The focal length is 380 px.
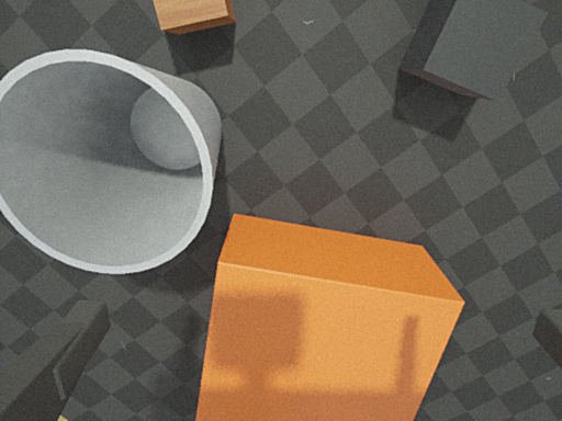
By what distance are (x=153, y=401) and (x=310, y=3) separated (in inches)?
11.52

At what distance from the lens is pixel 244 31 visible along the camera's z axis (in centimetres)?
19.4

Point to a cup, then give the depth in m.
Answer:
(105, 159), 0.183 m

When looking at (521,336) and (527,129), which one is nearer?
(527,129)

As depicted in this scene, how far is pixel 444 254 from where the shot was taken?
24.1cm

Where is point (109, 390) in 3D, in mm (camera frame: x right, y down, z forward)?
(-130, 137, 285)

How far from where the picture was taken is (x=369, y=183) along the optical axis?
223 mm

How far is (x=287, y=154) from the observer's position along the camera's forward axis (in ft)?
0.712

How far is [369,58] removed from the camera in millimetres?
198

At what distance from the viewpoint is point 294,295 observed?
0.591ft

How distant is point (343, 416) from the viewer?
0.209 m

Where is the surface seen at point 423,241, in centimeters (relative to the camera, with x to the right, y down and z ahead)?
(9.0, 2.0, 23.7)

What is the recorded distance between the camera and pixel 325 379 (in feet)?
0.654

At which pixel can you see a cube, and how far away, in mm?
[472,44], 161 mm

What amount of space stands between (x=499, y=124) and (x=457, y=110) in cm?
2.6

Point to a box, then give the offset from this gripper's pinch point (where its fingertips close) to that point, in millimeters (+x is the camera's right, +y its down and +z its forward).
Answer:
(322,326), offset (10, 31, 95)

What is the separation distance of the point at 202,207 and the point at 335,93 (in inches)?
4.49

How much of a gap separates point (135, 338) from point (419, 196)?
215mm

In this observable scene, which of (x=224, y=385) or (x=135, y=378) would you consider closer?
(x=224, y=385)

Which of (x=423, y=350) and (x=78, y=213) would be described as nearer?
(x=78, y=213)
